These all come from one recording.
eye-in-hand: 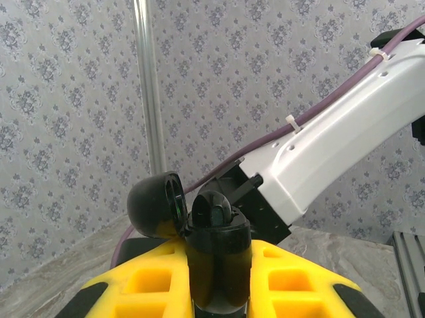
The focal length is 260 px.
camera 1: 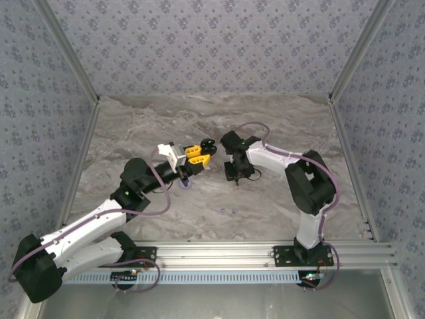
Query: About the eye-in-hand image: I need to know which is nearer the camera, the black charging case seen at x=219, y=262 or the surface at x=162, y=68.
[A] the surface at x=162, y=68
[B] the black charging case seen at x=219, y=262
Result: [B] the black charging case seen at x=219, y=262
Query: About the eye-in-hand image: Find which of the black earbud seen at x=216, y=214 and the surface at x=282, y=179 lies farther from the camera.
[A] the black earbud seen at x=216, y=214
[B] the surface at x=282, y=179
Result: [B] the surface at x=282, y=179
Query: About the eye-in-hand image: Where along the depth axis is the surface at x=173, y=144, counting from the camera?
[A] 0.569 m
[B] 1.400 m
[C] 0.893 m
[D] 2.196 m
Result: [C] 0.893 m
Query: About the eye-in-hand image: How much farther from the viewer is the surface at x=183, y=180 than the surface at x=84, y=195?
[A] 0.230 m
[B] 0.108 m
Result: [A] 0.230 m
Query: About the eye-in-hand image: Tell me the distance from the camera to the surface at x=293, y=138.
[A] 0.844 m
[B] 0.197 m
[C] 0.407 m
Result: [B] 0.197 m
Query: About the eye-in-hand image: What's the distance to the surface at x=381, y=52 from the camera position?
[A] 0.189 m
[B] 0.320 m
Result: [A] 0.189 m
